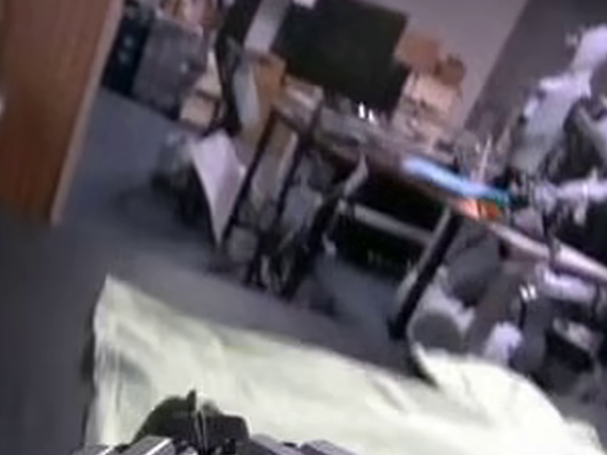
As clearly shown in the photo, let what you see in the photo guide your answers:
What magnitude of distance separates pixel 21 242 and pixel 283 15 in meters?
2.72

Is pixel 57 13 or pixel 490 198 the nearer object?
pixel 57 13

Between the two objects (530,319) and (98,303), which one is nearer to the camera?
(98,303)

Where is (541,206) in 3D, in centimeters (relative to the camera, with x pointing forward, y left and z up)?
(283.2, -90.1, 7.7)

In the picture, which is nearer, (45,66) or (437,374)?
(437,374)

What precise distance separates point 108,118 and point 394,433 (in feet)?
16.42

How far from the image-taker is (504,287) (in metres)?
1.96

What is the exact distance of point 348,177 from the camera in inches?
93.91

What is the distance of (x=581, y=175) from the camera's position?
307.1 cm

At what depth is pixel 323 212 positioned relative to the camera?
240.6 centimetres

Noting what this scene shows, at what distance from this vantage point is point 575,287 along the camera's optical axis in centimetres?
231.9

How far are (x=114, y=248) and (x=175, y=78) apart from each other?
5922mm

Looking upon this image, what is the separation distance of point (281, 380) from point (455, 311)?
2627 mm

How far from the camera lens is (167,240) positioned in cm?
312.6

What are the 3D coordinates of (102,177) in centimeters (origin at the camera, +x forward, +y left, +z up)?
(365.0, 113.5, 28.4)

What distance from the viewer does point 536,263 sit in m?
1.75

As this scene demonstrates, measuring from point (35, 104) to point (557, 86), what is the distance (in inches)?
95.99

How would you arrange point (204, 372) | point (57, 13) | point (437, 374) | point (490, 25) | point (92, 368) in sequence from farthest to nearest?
point (490, 25) → point (57, 13) → point (437, 374) → point (204, 372) → point (92, 368)

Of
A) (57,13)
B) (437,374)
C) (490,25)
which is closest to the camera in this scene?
(437,374)

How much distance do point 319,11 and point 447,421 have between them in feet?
6.42

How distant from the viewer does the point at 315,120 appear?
2.57 metres

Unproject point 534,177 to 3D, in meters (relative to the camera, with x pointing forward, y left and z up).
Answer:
(3.019, -0.934, 0.200)

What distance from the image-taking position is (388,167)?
2.26 m
